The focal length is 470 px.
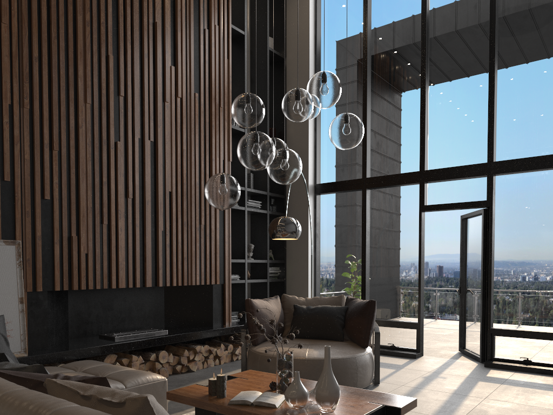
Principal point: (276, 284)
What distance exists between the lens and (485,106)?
594cm

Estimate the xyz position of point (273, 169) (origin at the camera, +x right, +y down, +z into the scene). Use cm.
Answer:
(-2, -75, 309)

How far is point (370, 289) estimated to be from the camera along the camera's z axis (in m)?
6.97

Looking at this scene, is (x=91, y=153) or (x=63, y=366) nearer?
(x=63, y=366)

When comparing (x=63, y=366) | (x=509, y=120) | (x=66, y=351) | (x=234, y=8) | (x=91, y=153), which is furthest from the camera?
(x=234, y=8)

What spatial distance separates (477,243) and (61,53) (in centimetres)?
528

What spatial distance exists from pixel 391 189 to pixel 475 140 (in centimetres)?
125

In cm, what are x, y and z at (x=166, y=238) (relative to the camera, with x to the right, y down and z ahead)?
(-127, -53, 541)

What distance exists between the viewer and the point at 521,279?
226 inches

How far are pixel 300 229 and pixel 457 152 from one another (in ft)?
9.71

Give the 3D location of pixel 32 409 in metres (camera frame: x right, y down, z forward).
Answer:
(-0.73, 0.38, 1.42)

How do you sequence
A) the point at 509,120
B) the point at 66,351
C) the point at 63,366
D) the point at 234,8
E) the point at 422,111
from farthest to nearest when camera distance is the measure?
the point at 234,8, the point at 422,111, the point at 509,120, the point at 66,351, the point at 63,366

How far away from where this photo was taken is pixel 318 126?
24.2 ft

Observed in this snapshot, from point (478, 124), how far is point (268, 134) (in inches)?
115

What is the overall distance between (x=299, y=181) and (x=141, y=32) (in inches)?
122

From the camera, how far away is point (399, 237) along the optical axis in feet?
21.9

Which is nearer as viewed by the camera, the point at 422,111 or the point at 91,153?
the point at 91,153

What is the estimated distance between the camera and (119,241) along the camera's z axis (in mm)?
4909

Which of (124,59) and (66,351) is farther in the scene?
(124,59)

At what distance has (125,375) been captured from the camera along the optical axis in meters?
3.63

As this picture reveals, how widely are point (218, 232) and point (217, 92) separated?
1.77 metres

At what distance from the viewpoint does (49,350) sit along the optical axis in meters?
4.34

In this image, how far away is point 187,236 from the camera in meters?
5.69
